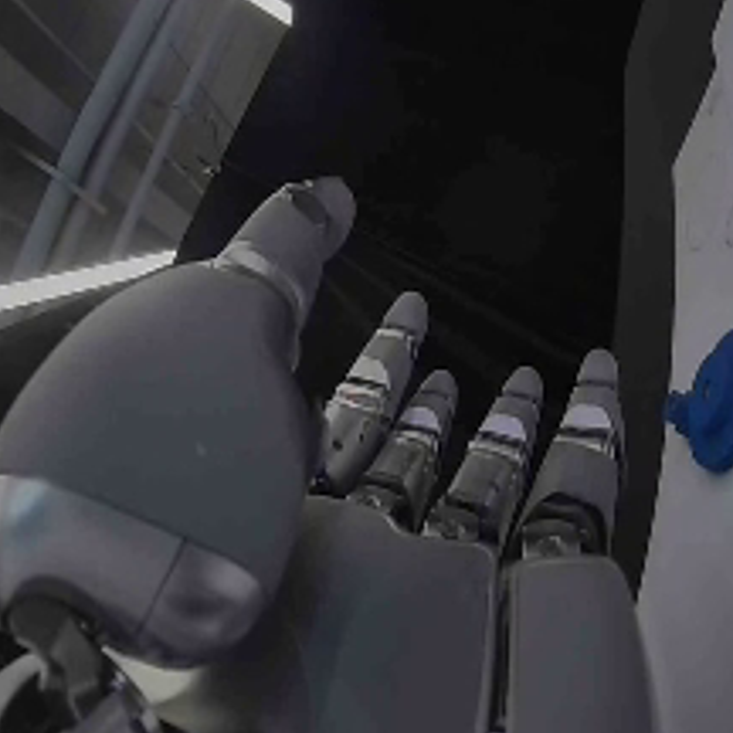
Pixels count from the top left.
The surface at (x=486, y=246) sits 1.189 meters from the camera.
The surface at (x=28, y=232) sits 2.113 meters from the camera.
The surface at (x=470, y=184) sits 1.238 meters from the camera.
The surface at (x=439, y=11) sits 1.340 meters from the camera.
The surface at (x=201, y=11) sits 2.221 meters from the camera.
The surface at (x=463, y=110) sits 1.301 meters from the camera.
